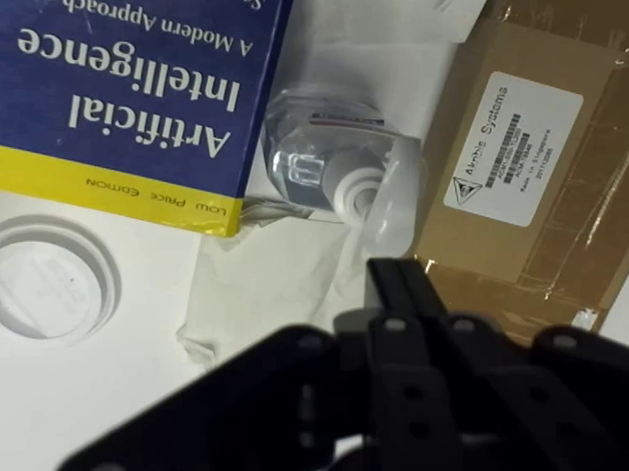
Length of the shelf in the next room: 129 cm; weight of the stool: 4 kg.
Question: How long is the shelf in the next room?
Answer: 129 cm

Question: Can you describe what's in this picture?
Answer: A black gripper reaches over a white surface holding a blue and yellow book, a clear bottle, a round white object, some crumpled white material and a taped cardboard box.

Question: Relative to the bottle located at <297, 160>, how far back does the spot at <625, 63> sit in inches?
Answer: My estimate is 2 inches.

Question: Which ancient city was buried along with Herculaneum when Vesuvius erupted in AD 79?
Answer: Pompeii

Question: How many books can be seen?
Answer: There is one book.

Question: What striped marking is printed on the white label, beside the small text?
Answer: Barcode

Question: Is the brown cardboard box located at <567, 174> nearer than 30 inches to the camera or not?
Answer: yes

